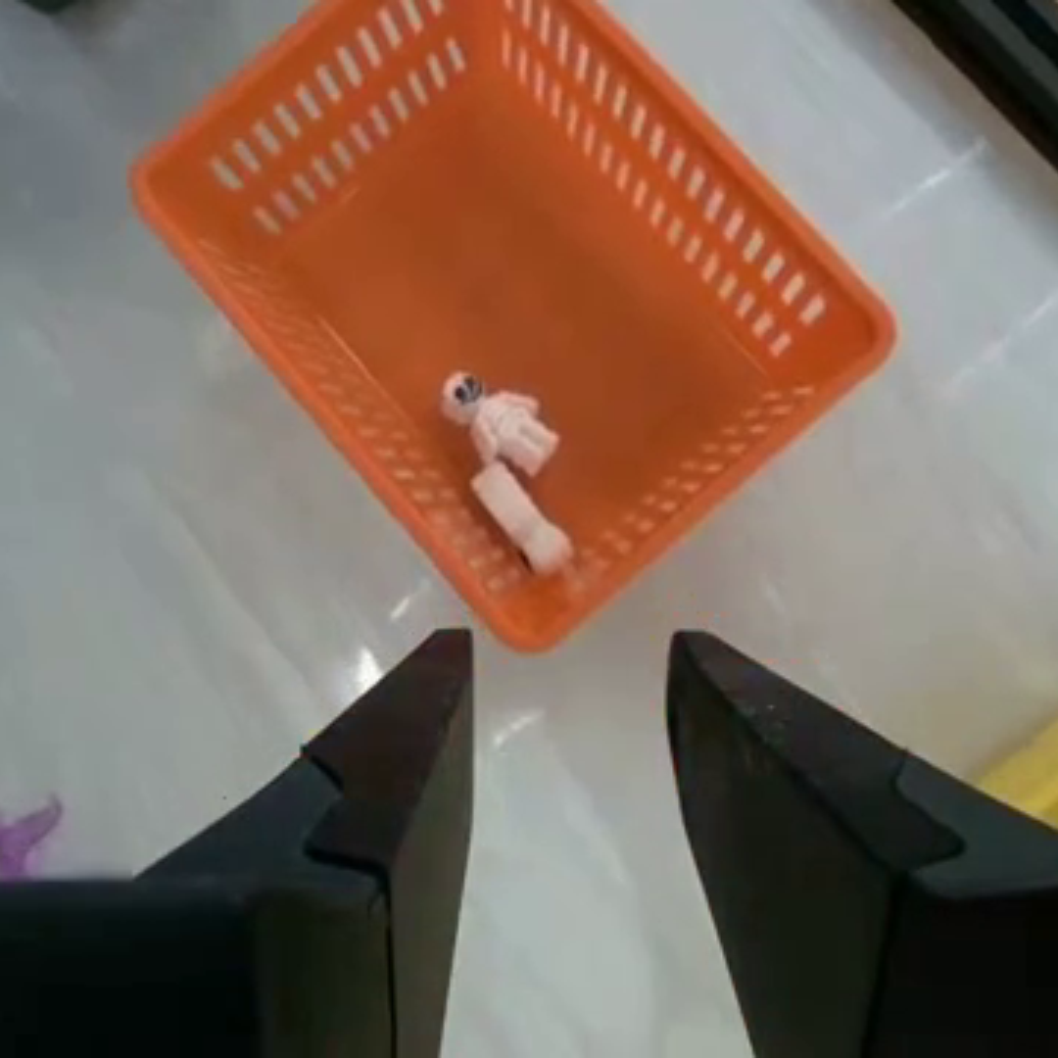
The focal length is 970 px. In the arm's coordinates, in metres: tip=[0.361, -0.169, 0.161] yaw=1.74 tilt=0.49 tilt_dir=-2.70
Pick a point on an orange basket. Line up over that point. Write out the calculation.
Orange basket: pixel (727, 218)
Spot straight below the gripper: (626, 658)
Error right in the picture ≈ 0.026 m
Error up in the picture ≈ 0.107 m
Picture right, in the arm's axes = (cos(yaw), sin(yaw)) = (cos(1.74), sin(1.74)) = (-0.168, 0.986)
Picture up, in the arm's axes = (-sin(yaw), cos(yaw)) = (-0.986, -0.168)
Move = error right · picture right + error up · picture up = 0.026 · (-0.168, 0.986) + 0.107 · (-0.986, -0.168) = (-0.110, 0.008) m
Goal = tip + move = (0.361, -0.169) + (-0.110, 0.008) = (0.251, -0.161) m
Length of the move = √((-0.110)² + 0.008²) = 0.110 m
Lined up to begin with (within 0.02 m)? 0.110 ≥ 0.02, so no
